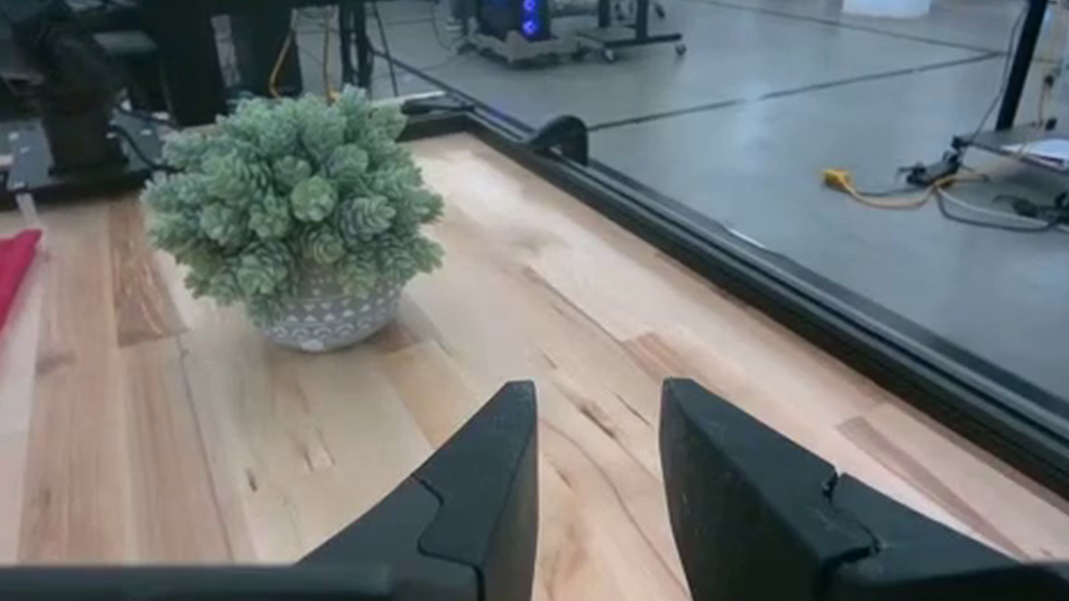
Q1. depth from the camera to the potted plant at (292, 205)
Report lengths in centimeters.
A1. About 35.3 cm.

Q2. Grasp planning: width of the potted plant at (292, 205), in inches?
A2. About 5.2 in.

